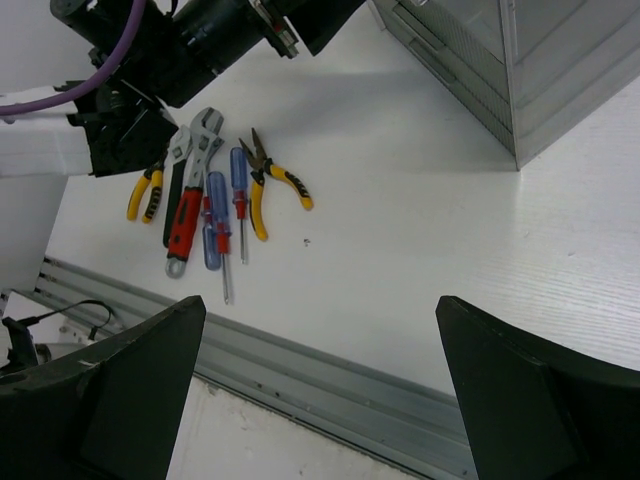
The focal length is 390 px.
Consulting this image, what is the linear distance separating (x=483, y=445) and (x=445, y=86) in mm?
390

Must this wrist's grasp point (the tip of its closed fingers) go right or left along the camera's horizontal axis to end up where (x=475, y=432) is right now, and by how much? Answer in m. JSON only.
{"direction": "right", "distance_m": 0.046}

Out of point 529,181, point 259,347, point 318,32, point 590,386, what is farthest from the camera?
point 259,347

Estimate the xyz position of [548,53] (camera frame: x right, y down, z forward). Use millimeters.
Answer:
(135, -114, 235)

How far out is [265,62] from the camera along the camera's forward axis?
1.817ft

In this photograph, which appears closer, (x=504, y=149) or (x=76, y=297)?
(x=504, y=149)

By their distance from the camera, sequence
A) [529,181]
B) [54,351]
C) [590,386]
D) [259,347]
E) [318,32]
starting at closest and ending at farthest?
[590,386], [318,32], [529,181], [259,347], [54,351]

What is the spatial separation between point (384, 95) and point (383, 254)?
187mm

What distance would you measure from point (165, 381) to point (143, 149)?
289 mm

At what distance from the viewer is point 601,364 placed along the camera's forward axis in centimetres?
8.0

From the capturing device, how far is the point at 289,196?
488 millimetres

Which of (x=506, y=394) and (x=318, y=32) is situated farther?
(x=318, y=32)

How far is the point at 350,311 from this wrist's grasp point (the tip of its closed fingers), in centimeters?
27.8

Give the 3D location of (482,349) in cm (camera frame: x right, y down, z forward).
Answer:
(4.4, 3.0, 10.8)

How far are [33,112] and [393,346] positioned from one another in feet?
1.213

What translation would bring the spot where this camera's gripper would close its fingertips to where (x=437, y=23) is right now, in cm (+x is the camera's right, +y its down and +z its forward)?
(8.7, -18.8, 14.4)

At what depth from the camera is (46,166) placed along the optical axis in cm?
31.7

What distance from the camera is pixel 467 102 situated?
386 mm

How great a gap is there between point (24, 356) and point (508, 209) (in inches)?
22.05

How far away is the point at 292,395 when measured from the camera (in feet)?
1.425

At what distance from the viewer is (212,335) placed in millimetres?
503

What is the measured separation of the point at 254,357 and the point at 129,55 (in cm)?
33.3

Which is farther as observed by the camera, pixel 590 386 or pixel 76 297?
pixel 76 297

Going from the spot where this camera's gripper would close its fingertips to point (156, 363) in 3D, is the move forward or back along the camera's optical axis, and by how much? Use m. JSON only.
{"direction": "back", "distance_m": 0.041}

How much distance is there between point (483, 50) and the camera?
24.8cm

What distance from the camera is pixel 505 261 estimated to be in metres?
0.359

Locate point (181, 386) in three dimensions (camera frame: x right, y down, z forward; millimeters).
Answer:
(-46, 46, 126)
